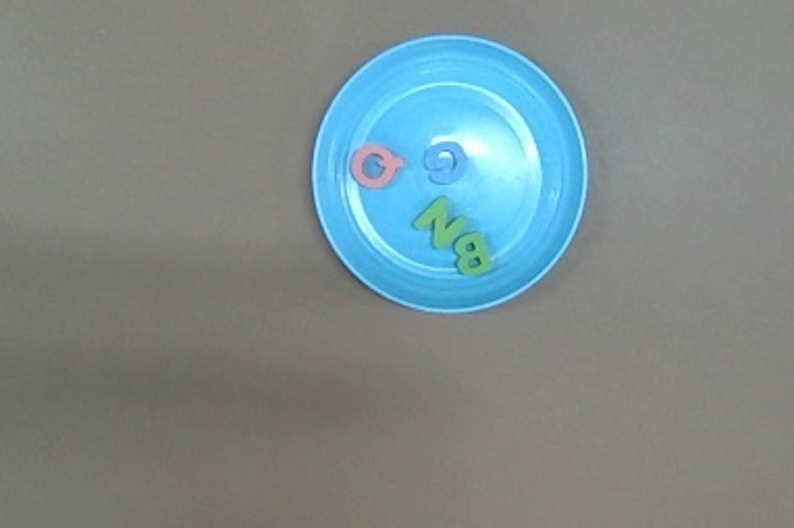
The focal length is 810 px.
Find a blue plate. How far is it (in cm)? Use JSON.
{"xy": [479, 90], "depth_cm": 58.6}
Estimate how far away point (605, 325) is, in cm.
62.0
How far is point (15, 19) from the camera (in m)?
0.58
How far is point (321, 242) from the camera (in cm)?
61.0
